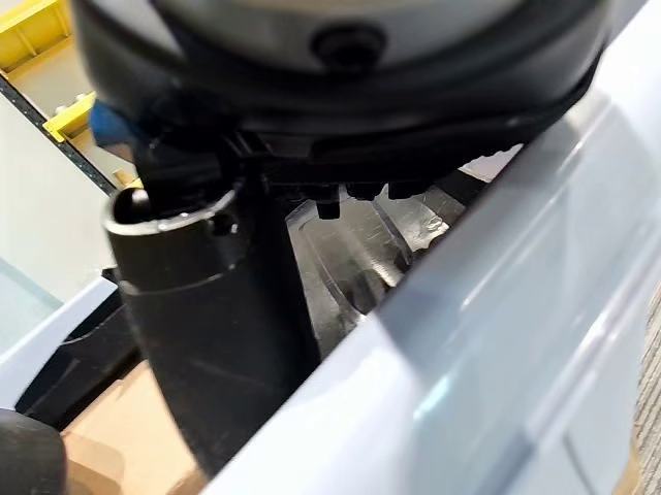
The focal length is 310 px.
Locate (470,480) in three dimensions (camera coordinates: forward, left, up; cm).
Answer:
(7.3, -3.4, -5.3)

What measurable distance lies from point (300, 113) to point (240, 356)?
0.161 ft

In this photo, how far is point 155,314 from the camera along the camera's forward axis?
6.2 cm

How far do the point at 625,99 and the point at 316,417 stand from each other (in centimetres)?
11.5

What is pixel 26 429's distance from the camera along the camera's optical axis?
0.152 metres

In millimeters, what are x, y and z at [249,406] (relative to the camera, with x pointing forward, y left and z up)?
(70, 18, -34)

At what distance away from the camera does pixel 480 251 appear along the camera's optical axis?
73 mm

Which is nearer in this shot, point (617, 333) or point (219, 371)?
point (219, 371)

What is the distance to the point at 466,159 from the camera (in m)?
0.067

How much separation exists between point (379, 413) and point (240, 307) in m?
0.035

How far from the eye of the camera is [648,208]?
0.310 ft

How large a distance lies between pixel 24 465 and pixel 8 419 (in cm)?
3.8

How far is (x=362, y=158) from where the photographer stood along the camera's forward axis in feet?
0.212

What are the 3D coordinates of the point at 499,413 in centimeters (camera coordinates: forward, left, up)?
(7.6, -4.2, -3.8)

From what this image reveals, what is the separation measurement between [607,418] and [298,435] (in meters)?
0.089

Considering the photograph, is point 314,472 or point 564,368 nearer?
point 314,472

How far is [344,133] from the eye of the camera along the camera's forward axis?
5.7 cm

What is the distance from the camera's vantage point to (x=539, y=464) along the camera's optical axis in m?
0.065

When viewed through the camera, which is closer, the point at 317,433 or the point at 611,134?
the point at 317,433

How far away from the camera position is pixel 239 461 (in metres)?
0.061
